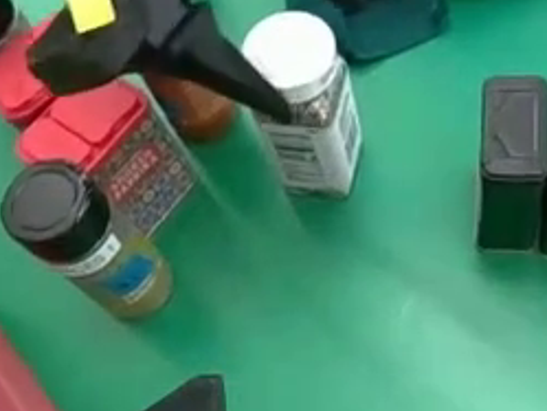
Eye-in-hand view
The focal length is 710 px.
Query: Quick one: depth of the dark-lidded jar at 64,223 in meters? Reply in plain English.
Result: I'd estimate 0.316 metres.
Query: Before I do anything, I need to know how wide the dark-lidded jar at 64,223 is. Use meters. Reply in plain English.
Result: 0.040 metres
